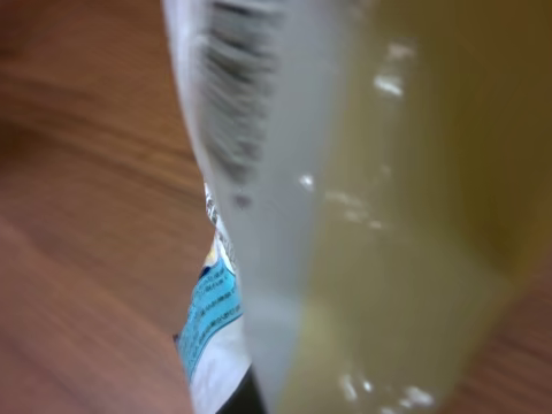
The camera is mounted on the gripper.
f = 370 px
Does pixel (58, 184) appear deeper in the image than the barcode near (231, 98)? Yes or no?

yes

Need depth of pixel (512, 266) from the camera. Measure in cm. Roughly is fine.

~21 centimeters

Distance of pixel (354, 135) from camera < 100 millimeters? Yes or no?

no

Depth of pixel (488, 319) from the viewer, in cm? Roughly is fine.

~21 centimeters

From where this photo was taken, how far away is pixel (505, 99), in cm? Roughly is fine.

~21 centimeters

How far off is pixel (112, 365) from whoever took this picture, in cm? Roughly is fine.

~28 centimeters

